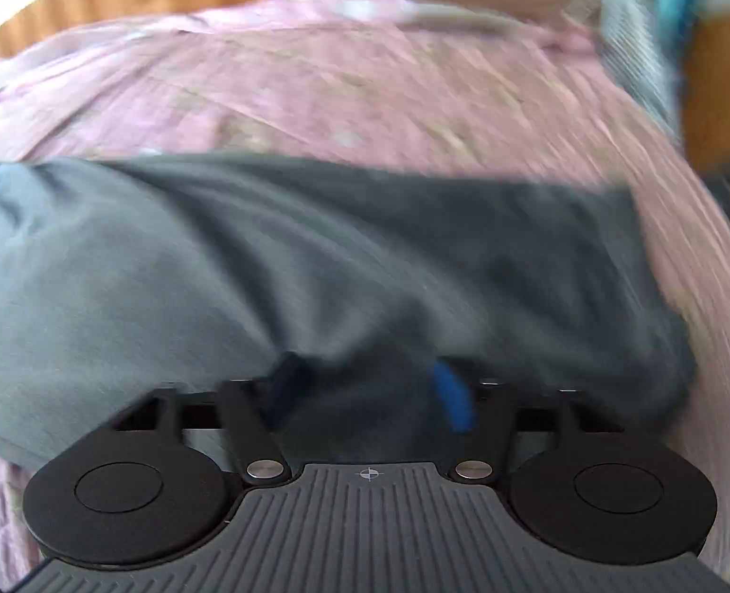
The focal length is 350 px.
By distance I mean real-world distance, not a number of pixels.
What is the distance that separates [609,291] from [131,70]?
63.3cm

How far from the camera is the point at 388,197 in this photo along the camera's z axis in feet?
0.752

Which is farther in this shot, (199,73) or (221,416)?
(199,73)

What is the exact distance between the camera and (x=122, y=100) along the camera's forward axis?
1.038 ft

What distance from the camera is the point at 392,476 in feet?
0.200

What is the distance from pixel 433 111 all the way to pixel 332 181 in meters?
0.145

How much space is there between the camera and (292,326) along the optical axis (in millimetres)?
171

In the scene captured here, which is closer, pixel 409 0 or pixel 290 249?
pixel 290 249

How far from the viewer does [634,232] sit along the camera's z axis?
23.8 cm

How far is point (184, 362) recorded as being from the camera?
0.526 feet

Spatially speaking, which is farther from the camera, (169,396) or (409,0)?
(409,0)

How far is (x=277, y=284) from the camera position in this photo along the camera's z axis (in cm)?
18.7

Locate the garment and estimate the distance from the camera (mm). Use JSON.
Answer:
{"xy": [224, 254], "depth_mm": 194}

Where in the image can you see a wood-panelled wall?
[73, 13]

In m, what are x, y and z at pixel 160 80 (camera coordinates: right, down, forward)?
(-0.263, -0.274, 0.338)

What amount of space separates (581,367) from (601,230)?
0.469 feet

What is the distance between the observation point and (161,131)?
27.4 centimetres

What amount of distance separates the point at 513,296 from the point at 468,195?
0.300 feet

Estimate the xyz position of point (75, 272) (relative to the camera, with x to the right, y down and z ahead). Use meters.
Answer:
(-0.201, -0.015, 0.186)
